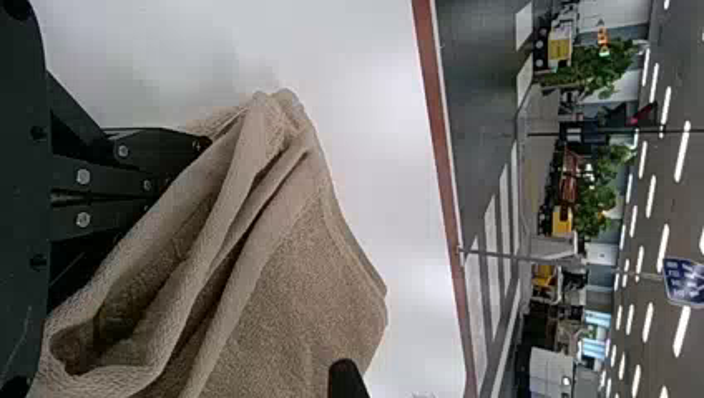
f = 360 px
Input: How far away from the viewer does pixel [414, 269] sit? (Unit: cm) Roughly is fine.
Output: Looks like 44 cm.
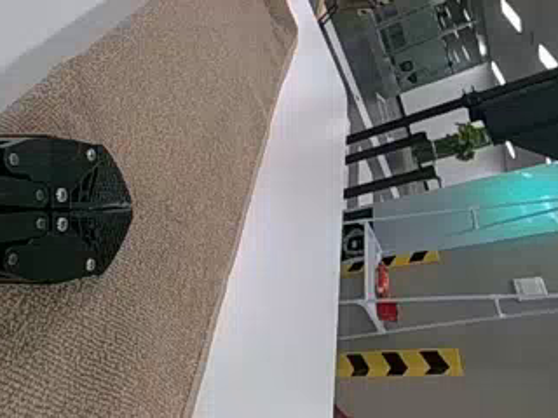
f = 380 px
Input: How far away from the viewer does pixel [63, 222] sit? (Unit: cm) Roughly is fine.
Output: Looks like 16 cm.
